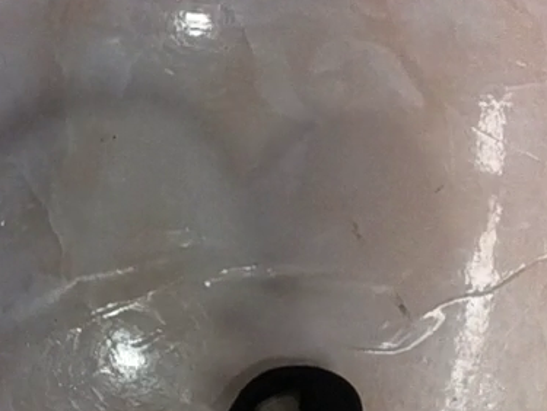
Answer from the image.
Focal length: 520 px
(1) For this image, determine the depth of the spot at <59, 261>.
A. 0.100 meters B. 0.025 meters C. 0.013 meters D. 0.051 meters
Solution: A
(2) For this image, determine the depth of the spot at <406, 233>.
A. 0.204 meters B. 0.107 meters C. 0.388 meters D. 0.739 meters
Solution: B
(3) For this image, determine the depth of the spot at <21, 88>.
A. 0.360 meters B. 0.196 meters C. 0.058 meters D. 0.106 meters
Solution: D
(4) For this image, determine the depth of the spot at <498, 263>.
A. 0.034 meters B. 0.060 meters C. 0.019 meters D. 0.108 meters
Solution: D
(5) For this image, determine the depth of the spot at <336, 331>.
A. 0.173 meters B. 0.103 meters
Solution: B
(6) For this image, determine the depth of the spot at <464, 231>.
A. 0.108 meters B. 0.212 meters
Solution: A
(7) The spot at <21, 88> is how far from the spot at <336, 331>?
A. 0.088 meters B. 0.051 meters C. 0.030 meters
Solution: A
